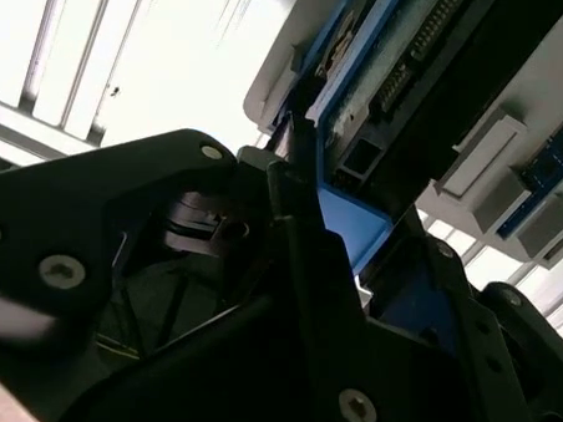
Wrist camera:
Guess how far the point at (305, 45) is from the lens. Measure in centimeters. 24.7 cm.
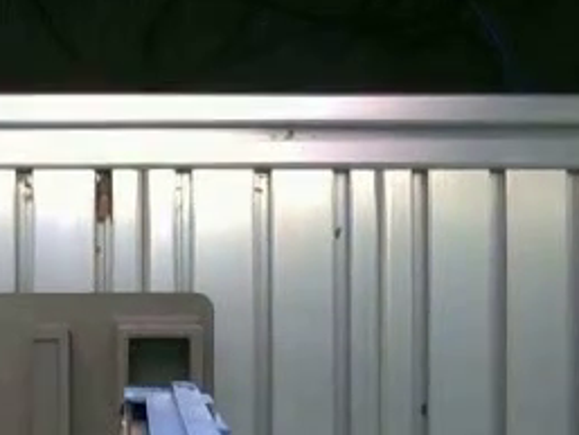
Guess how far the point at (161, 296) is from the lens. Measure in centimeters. 43.6 cm.
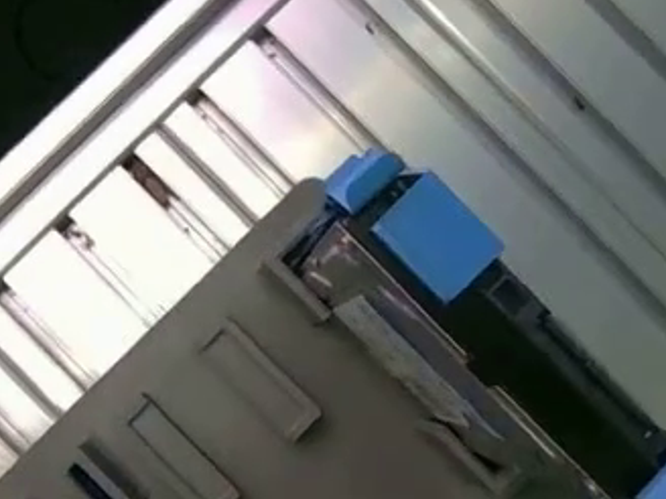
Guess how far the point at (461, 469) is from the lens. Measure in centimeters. 33.9 cm.
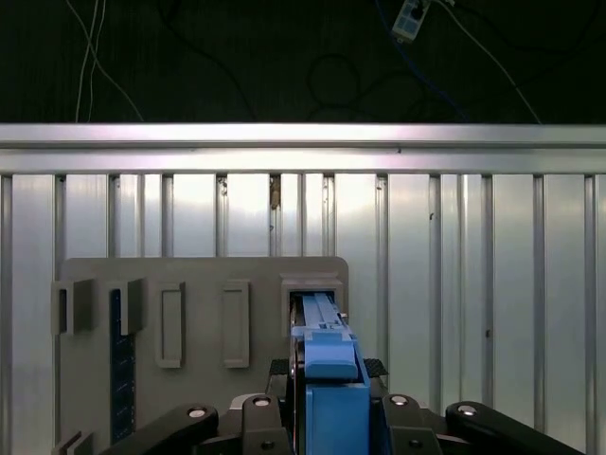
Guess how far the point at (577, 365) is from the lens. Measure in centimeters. 28.0 cm.
